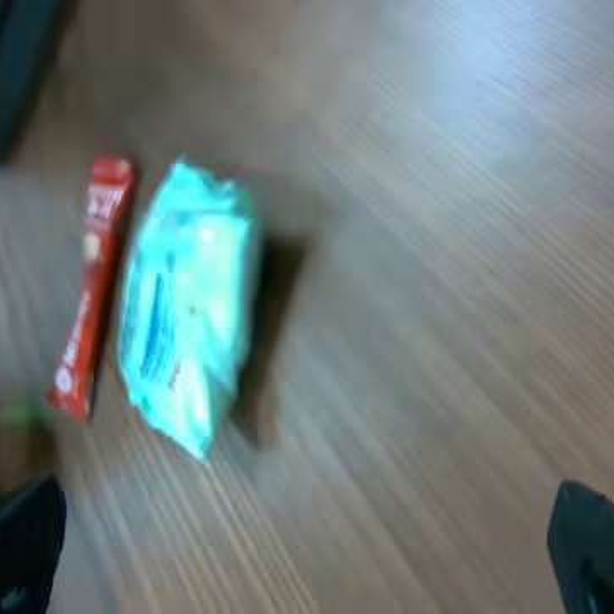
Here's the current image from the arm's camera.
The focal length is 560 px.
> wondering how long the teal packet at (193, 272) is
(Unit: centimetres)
11.9 cm.
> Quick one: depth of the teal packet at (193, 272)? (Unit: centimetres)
24.3 cm.
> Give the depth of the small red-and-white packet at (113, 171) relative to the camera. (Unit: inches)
12.6 in.
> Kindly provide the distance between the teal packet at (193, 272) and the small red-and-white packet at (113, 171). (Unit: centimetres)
11.7 cm.
